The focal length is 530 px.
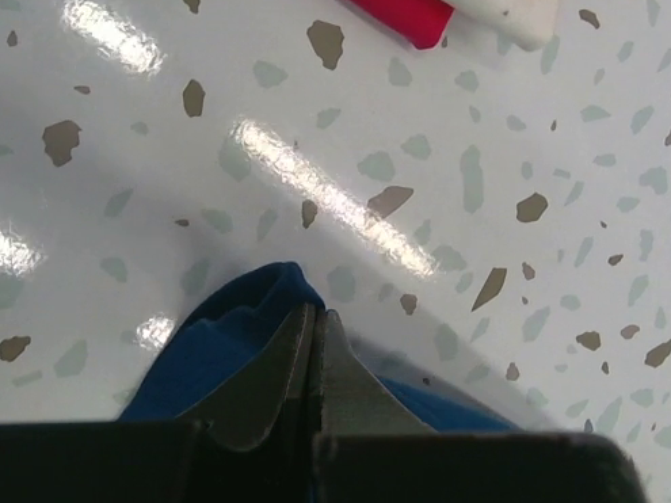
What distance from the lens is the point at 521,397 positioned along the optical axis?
0.29 metres

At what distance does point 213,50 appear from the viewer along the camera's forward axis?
200 mm

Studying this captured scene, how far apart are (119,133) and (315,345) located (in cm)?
13.0

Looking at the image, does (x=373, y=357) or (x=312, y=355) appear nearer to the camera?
(x=312, y=355)

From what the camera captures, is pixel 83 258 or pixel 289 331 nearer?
pixel 289 331

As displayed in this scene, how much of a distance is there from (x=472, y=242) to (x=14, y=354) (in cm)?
20.2

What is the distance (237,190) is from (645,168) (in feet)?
0.72

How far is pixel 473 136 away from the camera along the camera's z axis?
0.24 meters

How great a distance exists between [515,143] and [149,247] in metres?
0.17

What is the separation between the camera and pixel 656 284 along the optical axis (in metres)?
0.30

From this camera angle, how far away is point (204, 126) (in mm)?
206

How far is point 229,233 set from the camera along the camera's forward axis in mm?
219

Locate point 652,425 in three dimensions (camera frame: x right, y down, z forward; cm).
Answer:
(20.0, 10.9, 33.0)

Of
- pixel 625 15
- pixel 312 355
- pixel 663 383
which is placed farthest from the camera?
pixel 663 383

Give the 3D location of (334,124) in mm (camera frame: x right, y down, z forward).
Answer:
(-1, -54, 222)

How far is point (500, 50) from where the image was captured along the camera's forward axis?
23.8cm

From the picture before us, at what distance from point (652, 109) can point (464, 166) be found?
117 mm

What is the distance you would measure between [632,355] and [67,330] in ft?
0.99

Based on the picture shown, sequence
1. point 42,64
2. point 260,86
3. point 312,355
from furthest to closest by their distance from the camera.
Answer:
point 260,86
point 42,64
point 312,355

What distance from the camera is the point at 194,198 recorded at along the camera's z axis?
211mm

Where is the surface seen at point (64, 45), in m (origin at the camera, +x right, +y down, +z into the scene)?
(-0.096, -0.073, 0.185)

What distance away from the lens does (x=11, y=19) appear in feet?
0.58

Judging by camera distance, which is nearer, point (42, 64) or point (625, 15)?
point (42, 64)
